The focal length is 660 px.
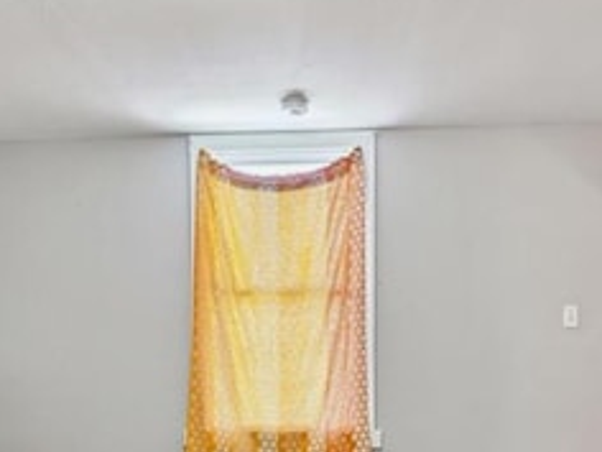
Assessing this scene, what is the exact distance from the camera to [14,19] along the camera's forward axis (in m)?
2.36

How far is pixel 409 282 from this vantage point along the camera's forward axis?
3490mm

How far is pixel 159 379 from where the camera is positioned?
3.50 meters

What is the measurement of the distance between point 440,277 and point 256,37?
162 centimetres

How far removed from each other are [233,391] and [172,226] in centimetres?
97

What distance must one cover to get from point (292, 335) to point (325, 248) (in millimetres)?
491

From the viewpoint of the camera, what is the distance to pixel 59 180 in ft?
12.1

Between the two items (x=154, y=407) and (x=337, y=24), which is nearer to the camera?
(x=337, y=24)

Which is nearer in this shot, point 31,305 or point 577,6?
point 577,6

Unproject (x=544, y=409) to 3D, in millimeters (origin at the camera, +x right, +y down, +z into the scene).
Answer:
(1248, 965, 3323)

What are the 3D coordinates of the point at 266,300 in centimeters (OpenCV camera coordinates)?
(-19, 42, 348)

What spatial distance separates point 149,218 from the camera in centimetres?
363

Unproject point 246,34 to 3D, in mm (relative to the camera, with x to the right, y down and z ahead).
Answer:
(-207, -668, 2501)

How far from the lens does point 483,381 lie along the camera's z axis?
3369mm

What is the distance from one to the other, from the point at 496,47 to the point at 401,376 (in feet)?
5.47

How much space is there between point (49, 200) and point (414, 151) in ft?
6.63

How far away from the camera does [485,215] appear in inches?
138

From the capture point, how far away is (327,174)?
3535 mm

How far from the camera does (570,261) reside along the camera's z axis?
11.3 feet

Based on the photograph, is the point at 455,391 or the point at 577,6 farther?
the point at 455,391

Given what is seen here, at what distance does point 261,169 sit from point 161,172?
1.80 ft
